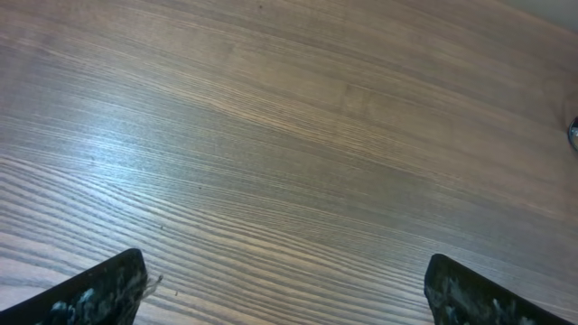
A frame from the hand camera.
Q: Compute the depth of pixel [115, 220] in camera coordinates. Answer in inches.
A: 11.9
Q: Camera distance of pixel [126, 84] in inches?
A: 13.7
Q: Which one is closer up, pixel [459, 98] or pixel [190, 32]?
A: pixel [190, 32]
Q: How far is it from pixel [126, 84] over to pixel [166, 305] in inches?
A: 10.0
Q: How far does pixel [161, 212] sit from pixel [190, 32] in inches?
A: 9.4
